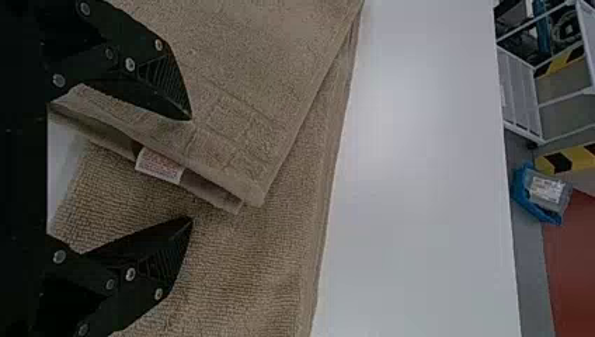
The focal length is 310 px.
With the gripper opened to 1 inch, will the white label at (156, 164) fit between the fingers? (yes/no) yes
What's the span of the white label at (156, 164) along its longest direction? It measures roughly 2.7 centimetres.
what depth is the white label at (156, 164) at Estimated at 18.2 centimetres.
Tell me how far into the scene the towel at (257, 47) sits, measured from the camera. The camera is 24.1 centimetres from the towel at (257, 47).
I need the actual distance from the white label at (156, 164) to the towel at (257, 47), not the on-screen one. Just about 12.2 centimetres.
